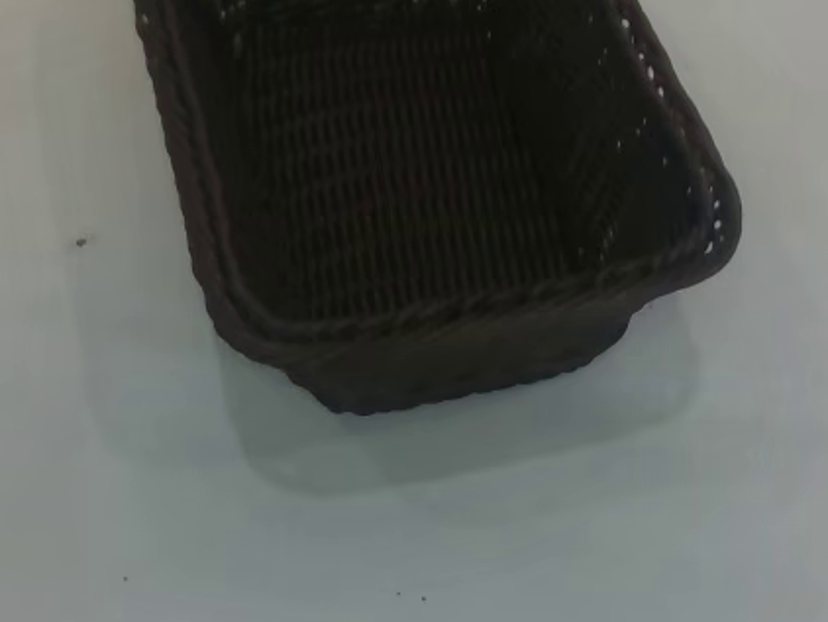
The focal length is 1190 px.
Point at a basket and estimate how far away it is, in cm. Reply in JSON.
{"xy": [446, 169], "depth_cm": 55.2}
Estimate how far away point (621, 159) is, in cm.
47.1
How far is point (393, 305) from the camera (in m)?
0.515
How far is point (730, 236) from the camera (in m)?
0.413
